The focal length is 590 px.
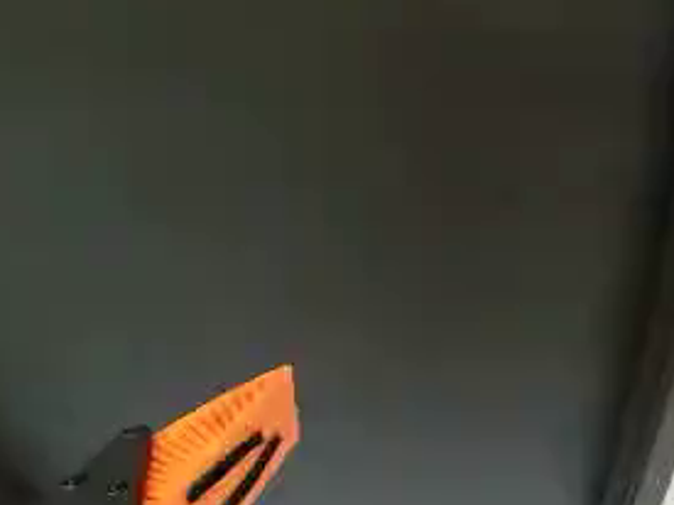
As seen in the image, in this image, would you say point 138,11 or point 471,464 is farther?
point 471,464

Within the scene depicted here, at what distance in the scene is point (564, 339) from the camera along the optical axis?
0.608 metres

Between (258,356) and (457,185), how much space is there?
33.1 cm

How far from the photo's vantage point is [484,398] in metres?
0.698

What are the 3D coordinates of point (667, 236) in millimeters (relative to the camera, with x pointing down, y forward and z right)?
(-15, 494, 307)

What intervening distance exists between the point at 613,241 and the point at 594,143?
112 millimetres

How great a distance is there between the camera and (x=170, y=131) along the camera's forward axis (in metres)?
0.545

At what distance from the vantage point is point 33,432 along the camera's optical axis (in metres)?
0.901

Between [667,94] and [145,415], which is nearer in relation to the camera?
[667,94]

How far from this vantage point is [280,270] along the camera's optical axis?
0.623 metres

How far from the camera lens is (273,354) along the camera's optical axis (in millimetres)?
709

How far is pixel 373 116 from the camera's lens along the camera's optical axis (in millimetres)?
488

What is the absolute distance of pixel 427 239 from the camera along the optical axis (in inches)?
21.96

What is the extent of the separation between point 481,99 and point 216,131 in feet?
0.734

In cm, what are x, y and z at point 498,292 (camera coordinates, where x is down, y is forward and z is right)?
(4.3, 58.5, 16.4)

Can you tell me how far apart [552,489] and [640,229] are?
0.491 meters

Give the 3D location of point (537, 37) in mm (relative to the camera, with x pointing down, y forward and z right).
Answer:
(-161, 414, 147)

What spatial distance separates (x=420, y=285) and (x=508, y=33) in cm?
27.2

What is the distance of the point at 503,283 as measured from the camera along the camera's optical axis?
57.5 centimetres

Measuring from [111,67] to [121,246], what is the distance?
19.1 centimetres
